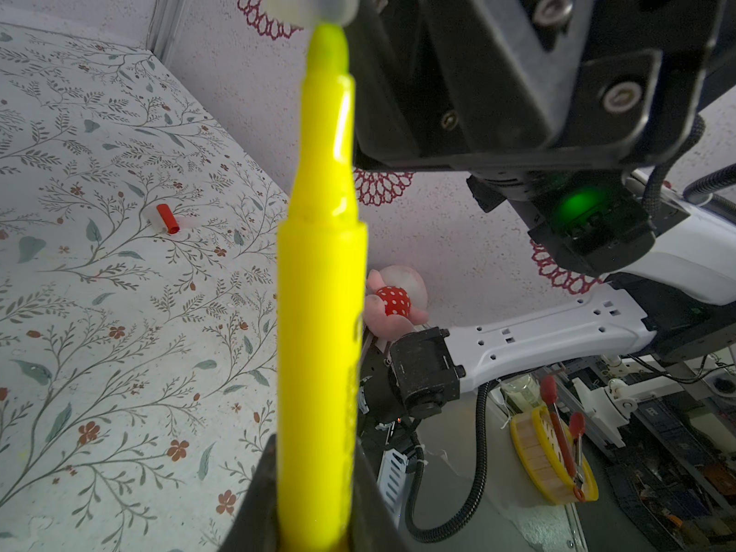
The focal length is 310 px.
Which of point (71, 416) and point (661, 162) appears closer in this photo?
point (661, 162)

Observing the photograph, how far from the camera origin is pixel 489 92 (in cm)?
7.8

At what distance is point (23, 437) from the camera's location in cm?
19.0

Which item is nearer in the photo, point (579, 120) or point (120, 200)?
point (579, 120)

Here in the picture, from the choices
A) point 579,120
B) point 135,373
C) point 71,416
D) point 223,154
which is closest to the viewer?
point 579,120

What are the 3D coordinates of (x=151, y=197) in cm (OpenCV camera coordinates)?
(-30.4, -10.4, 39.0)

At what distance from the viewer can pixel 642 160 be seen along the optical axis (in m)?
0.090

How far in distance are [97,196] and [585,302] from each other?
1.926 ft

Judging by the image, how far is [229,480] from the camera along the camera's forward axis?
0.918ft

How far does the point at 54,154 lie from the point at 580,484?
0.978 meters

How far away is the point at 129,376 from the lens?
0.261 m

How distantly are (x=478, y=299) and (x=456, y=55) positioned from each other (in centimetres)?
67.2

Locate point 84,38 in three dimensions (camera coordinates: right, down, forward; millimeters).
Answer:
(-509, -404, 474)

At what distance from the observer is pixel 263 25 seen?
1.911 feet

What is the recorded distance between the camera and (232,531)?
0.056 meters

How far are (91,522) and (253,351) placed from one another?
205 millimetres

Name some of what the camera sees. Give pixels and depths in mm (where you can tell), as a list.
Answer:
- yellow pen (323, 286): 49 mm
- translucent white pen cap (314, 7)
- pink plush toy (394, 301): 574 mm
- red cap (166, 219): 372 mm

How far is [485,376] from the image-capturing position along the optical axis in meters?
0.383
